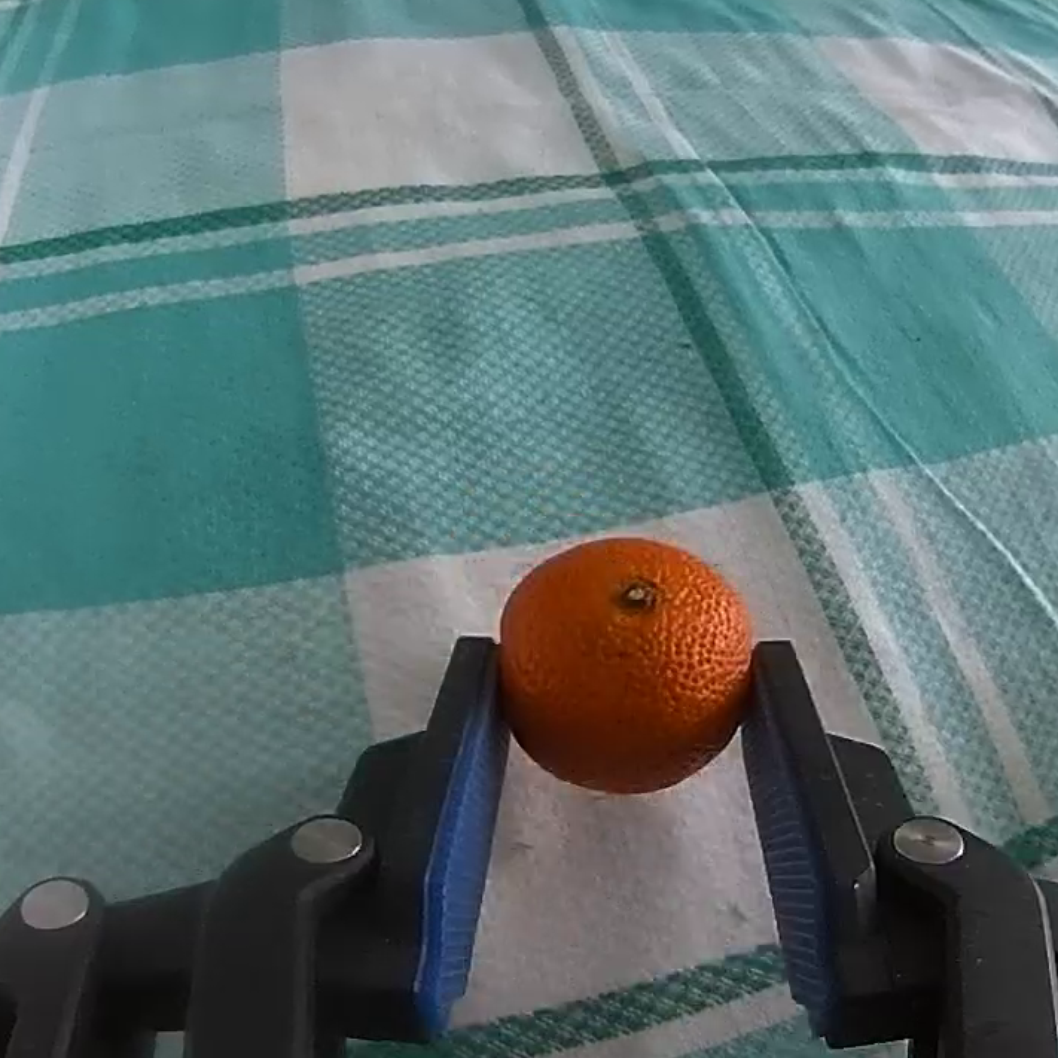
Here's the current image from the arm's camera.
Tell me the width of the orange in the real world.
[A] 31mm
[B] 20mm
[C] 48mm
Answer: A
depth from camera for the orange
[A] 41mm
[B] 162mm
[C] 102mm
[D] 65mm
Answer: C
